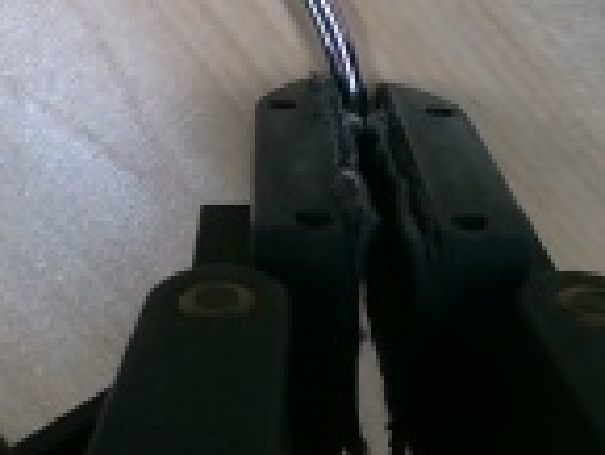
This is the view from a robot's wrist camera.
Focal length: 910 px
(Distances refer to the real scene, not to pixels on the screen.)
Q: For the log: distance between the point at <39, 198> and the point at <6, 35>? Round it.
A: 2 centimetres
Q: Estimate the distance between the camera and the point at <81, 127>. Round it.
A: 11 centimetres
Q: The point at <486, 277> or the point at <39, 198>, which one's closer?
A: the point at <486, 277>
Q: How far does the point at <486, 277> sit from the point at <452, 56>? Round it.
A: 4 centimetres
